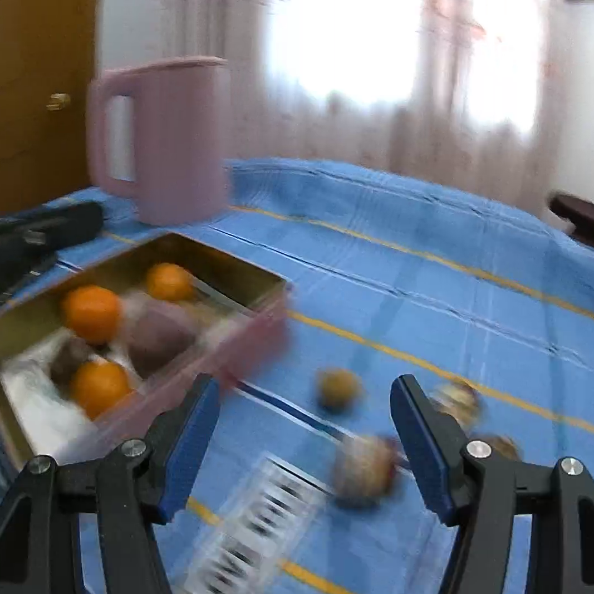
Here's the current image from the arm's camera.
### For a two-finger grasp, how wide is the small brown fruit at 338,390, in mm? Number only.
25

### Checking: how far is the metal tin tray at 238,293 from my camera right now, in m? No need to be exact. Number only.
0.27

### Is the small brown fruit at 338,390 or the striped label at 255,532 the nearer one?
striped label

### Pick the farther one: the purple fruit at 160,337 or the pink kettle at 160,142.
pink kettle

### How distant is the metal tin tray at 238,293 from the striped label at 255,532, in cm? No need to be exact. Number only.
18

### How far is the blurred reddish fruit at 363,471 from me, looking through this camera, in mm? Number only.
134

